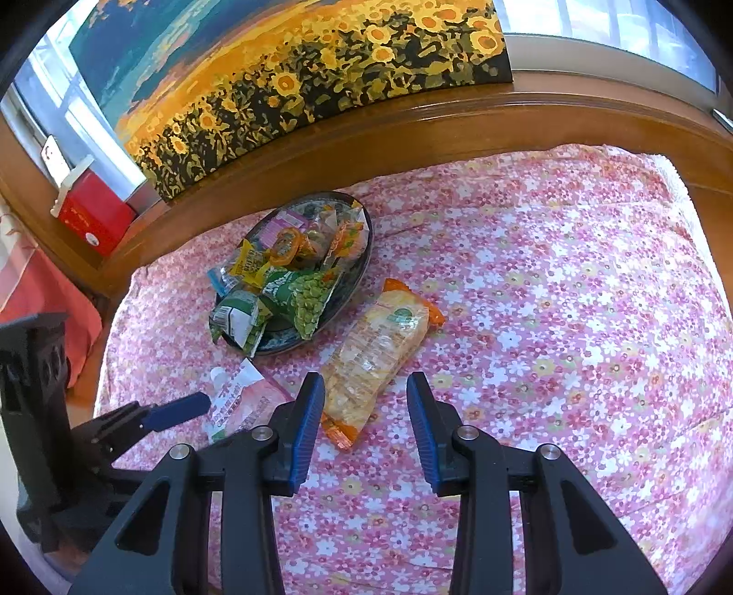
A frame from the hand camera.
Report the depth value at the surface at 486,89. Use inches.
7.2 in
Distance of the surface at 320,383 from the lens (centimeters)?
11.1 cm
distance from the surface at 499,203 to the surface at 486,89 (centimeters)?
11.5 cm
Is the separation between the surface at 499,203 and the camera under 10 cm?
no
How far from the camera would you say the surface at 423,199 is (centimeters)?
22.5 cm
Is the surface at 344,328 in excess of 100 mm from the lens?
yes
